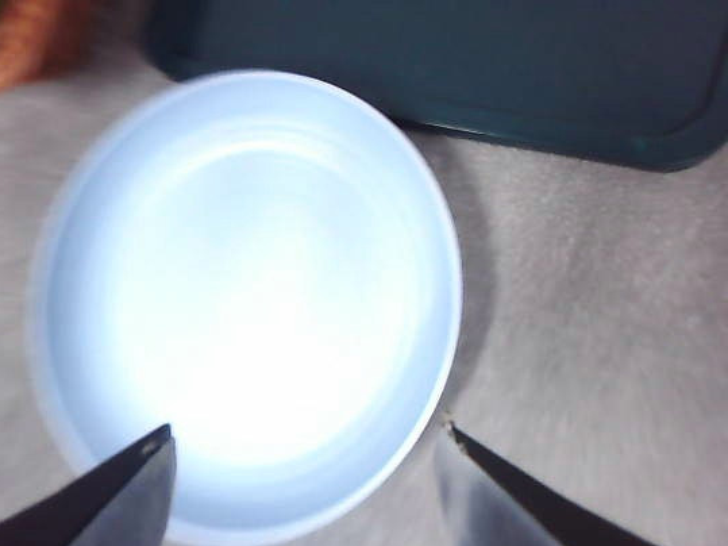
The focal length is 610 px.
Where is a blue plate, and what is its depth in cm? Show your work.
Location: (257, 269)
Edge pixels: (71, 177), (421, 434)
Size in the image = √((421 - 71)² + (434 - 177)²) = 434 px
Real size ≈ 20.4 cm
Distance = focal length · real size / size in the image = 610 · 20.4 / 434 = 28.7 cm
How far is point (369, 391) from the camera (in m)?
0.26
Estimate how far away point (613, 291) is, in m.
0.23
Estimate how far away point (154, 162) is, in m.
0.30
